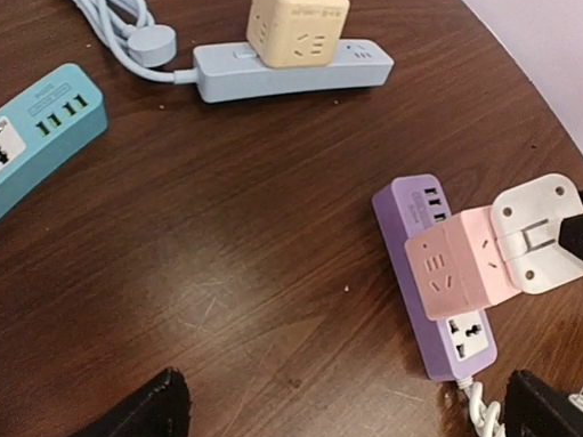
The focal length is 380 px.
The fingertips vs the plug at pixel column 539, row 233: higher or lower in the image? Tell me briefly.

The fingertips are lower in the image.

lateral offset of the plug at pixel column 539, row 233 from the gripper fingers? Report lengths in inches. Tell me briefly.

About 4.4 inches right, I think.

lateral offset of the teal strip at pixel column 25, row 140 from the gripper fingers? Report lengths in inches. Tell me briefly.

About 7.8 inches left, I think.

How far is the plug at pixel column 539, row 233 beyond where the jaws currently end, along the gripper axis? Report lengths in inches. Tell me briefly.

4.5 inches more.

